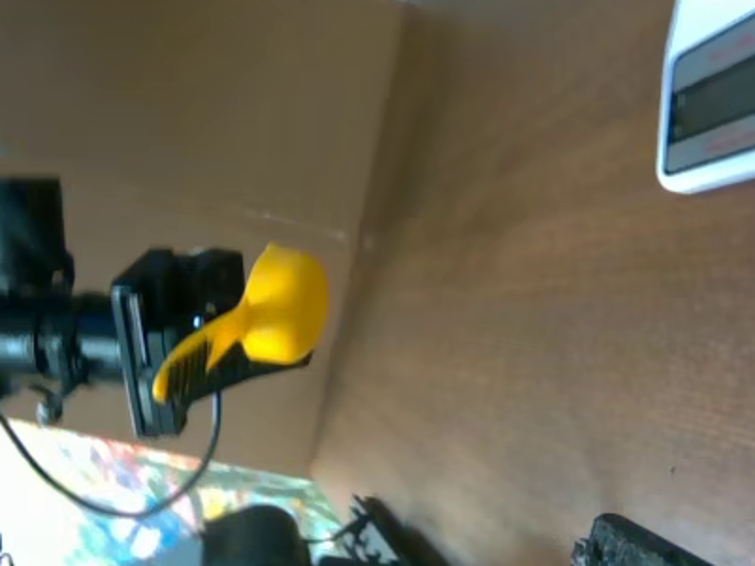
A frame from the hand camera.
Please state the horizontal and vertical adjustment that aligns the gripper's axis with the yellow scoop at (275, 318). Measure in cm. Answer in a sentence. Aligning the claw with the yellow scoop at (275, 318) in the end effector's frame takes 1.1 centimetres left and 6.5 centimetres down.
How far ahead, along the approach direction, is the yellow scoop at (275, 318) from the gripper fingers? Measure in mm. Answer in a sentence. For the fingertips to be even with the yellow scoop at (275, 318), the arm must advance 222 millimetres.
